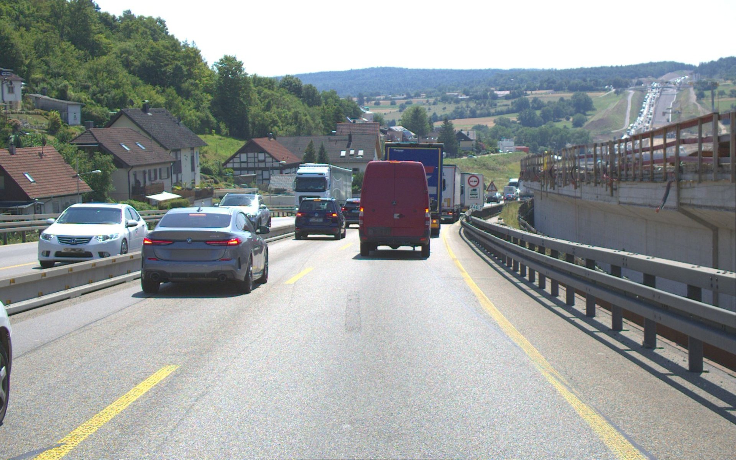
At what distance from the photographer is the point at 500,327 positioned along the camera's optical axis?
1633cm

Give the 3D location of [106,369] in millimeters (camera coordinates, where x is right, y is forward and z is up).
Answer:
(-2337, 11843, -1289)

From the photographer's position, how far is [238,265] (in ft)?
67.4

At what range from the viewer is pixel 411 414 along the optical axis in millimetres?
9583

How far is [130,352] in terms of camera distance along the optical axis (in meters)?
13.2

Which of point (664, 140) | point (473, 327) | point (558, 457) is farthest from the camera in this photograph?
point (664, 140)

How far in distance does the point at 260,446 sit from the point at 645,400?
142 inches

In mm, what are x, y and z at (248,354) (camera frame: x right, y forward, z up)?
(-1164, 13097, -1280)

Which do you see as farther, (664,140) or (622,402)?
(664,140)

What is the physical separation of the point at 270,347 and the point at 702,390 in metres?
4.72

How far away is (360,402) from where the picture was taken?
32.9 ft

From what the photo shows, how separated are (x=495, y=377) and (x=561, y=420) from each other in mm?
2303

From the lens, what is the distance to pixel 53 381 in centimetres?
1097

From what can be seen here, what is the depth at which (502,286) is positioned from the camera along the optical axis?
2458 centimetres

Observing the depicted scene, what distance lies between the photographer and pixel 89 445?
8.27 meters

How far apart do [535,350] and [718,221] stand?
25073 millimetres

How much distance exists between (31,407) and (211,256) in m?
10.7

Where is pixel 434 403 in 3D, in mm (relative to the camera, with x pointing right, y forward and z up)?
(531, 10089, -1363)

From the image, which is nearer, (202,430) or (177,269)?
(202,430)

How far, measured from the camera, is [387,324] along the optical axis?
16650 millimetres

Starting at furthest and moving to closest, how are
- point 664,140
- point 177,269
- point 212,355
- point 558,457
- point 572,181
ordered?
point 572,181 > point 664,140 > point 177,269 > point 212,355 > point 558,457

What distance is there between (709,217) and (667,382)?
26741mm
